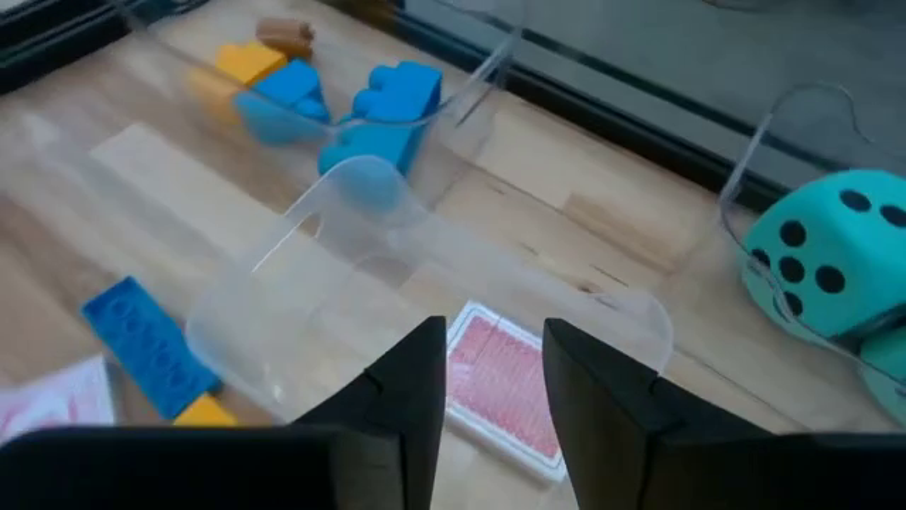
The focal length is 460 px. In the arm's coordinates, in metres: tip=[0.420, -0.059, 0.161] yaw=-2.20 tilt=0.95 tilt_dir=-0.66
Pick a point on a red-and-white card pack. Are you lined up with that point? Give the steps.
Red-and-white card pack: pixel (67, 398)
Spot straight below the gripper: (457, 466)
Offset right in the image ≈ -0.207 m
Offset up in the image ≈ 0.025 m
Image right, in the arm's axes = (cos(yaw), sin(yaw)) = (cos(-2.20), sin(-2.20)) = (-0.589, -0.808)
Image up, in the arm's axes = (-sin(yaw), cos(yaw)) = (0.808, -0.589)
Move = offset right * image right + offset up * image up = -0.207 * (-0.589, -0.808) + 0.025 * (0.808, -0.589) = (0.142, 0.153) m
Target = tip + move = (0.420, -0.059) + (0.142, 0.153) = (0.562, 0.094) m
Distance to move = sqrt(0.142^2 + 0.153^2) = 0.209 m
Lined up (within 0.02 m)? 0.209 >= 0.02, so no
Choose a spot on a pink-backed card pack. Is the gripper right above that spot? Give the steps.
Pink-backed card pack: pixel (499, 410)
Spot straight below the gripper: (457, 466)
Offset right in the image ≈ 0.024 m
Offset up in the image ≈ 0.031 m
Image right, in the arm's axes = (cos(yaw), sin(yaw)) = (cos(-2.20), sin(-2.20)) = (-0.589, -0.808)
Image up, in the arm's axes = (-sin(yaw), cos(yaw)) = (0.808, -0.589)
Move = offset right * image right + offset up * image up = 0.024 * (-0.589, -0.808) + 0.031 * (0.808, -0.589) = (0.011, -0.038) m
Target = tip + move = (0.420, -0.059) + (0.011, -0.038) = (0.431, -0.097) m
Distance to move = sqrt(0.011^2 + (-0.038)^2) = 0.040 m
Lined up (within 0.02 m)? 0.040 >= 0.02, so no
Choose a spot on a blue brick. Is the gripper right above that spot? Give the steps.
Blue brick: pixel (136, 327)
Spot straight below the gripper: (457, 466)
Offset right in the image ≈ -0.192 m
Offset up in the image ≈ 0.070 m
Image right, in the arm's axes = (cos(yaw), sin(yaw)) = (cos(-2.20), sin(-2.20)) = (-0.589, -0.808)
Image up, in the arm's axes = (-sin(yaw), cos(yaw)) = (0.808, -0.589)
Move = offset right * image right + offset up * image up = -0.192 * (-0.589, -0.808) + 0.070 * (0.808, -0.589) = (0.170, 0.114) m
Target = tip + move = (0.420, -0.059) + (0.170, 0.114) = (0.590, 0.055) m
Distance to move = sqrt(0.170^2 + 0.114^2) = 0.205 m
Lined up (within 0.02 m)? 0.205 >= 0.02, so no
